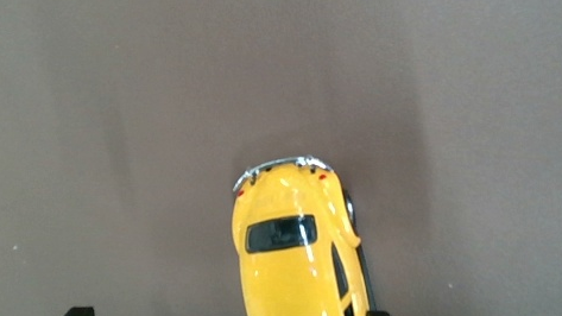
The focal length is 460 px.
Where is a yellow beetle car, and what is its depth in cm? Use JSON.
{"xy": [297, 240], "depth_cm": 16.2}
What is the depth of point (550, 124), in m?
0.158
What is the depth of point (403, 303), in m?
0.182
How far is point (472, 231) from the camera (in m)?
0.170
